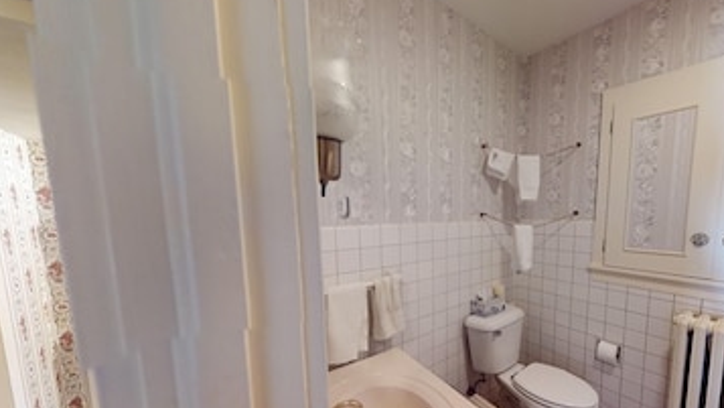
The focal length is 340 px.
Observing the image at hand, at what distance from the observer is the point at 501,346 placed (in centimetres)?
141

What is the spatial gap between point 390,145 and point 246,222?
1.18 m

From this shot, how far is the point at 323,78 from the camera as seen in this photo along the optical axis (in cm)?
111

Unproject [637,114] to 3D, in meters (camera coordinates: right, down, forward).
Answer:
(1.18, -0.38, 1.20)

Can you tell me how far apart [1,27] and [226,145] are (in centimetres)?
27

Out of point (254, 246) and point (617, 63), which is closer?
point (254, 246)

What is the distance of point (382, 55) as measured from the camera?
141 centimetres

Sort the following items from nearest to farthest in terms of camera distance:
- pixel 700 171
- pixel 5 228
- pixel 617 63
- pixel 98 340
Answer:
pixel 98 340 < pixel 700 171 < pixel 617 63 < pixel 5 228

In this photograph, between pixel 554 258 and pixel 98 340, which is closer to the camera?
pixel 98 340

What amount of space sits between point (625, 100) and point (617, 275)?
76 centimetres

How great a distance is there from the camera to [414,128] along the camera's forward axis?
1.46 m

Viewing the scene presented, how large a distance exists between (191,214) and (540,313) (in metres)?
1.75

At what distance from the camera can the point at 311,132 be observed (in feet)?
0.95

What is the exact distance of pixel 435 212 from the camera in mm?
1474

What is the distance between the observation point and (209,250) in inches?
10.1

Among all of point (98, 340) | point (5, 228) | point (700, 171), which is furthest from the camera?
point (5, 228)

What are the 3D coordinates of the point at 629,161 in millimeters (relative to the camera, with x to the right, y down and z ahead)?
(1175, -184, 1216)

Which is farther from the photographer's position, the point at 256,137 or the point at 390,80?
the point at 390,80

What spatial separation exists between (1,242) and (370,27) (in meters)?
1.52

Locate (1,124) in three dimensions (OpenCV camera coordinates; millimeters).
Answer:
(-750, -157, 1039)

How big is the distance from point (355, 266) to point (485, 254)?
0.71 meters

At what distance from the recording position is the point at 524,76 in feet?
5.57

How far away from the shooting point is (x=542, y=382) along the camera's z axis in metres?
1.27
